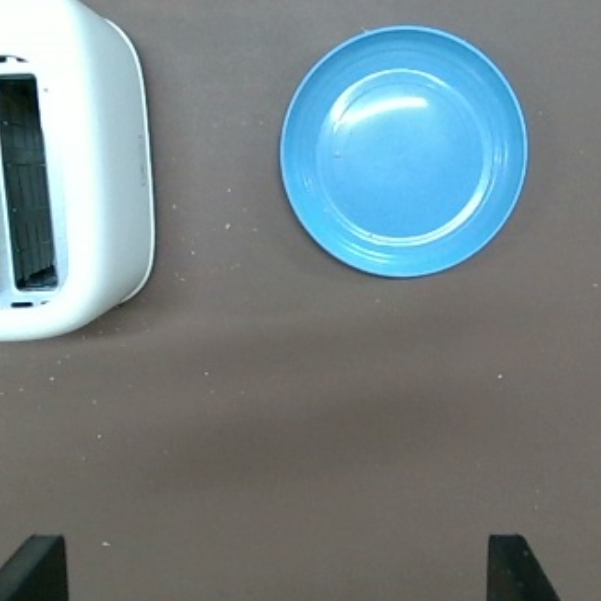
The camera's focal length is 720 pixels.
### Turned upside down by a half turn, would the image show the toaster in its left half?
no

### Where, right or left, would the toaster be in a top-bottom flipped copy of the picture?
left

